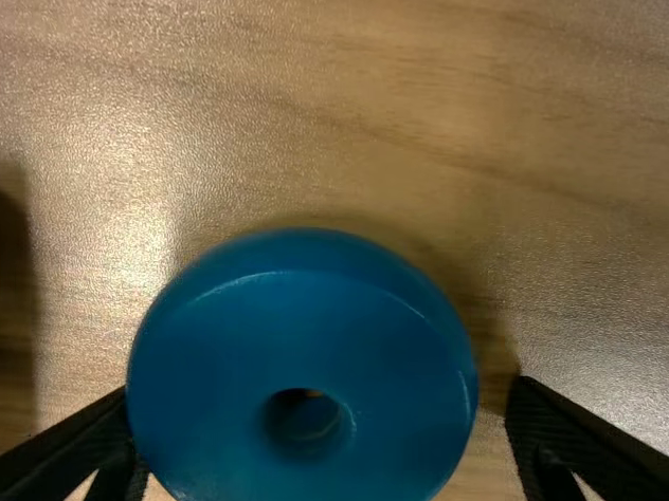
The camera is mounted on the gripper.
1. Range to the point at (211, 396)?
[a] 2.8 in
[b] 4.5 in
a
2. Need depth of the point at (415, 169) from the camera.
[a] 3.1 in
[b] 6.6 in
a
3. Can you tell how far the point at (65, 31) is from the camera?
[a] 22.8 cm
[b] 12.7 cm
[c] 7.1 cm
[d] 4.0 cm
c
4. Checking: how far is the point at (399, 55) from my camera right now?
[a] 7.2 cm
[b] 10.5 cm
a
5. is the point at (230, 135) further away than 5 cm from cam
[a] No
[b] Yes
b
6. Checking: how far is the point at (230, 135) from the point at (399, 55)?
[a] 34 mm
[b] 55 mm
a
